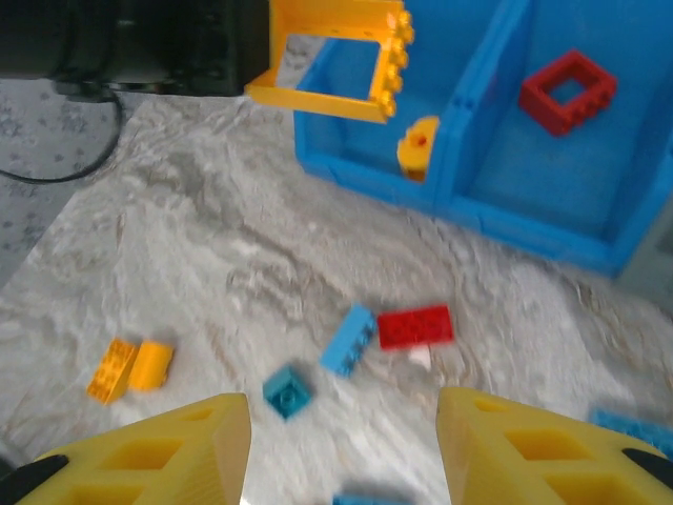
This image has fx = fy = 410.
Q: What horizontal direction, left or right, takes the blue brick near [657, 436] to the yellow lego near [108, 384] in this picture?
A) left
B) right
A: A
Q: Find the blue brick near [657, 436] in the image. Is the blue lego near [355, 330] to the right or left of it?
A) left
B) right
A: A
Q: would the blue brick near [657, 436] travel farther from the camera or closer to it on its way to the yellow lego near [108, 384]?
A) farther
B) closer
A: A
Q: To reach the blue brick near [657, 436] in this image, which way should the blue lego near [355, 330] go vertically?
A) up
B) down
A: B
